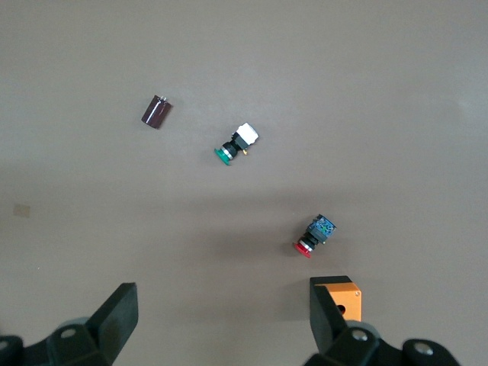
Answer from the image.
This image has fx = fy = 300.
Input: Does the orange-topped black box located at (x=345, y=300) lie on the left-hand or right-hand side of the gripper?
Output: That's right.
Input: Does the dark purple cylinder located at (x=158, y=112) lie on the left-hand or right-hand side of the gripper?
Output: That's left.
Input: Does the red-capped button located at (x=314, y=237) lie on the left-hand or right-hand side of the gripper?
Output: That's right.
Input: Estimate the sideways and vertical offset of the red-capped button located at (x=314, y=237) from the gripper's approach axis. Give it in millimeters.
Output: The gripper should go 141 millimeters right and 82 millimeters down.
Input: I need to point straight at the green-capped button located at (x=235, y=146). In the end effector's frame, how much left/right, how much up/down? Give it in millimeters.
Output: You'd move 5 millimeters left and 85 millimeters up.
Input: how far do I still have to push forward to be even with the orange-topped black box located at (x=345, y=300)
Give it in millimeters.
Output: 332 millimeters from the fingertips.
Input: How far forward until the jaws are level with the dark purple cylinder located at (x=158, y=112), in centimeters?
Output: The dark purple cylinder located at (x=158, y=112): 36.7 centimeters.
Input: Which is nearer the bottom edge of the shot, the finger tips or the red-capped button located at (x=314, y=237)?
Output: The finger tips are nearer the bottom of the shot than the red-capped button located at (x=314, y=237).
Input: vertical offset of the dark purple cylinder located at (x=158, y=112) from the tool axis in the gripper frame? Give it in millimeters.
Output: It's 143 millimeters up.
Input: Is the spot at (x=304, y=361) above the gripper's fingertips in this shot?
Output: No.
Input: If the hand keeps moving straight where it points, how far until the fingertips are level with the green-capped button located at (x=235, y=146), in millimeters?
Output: Around 370 millimeters to go.
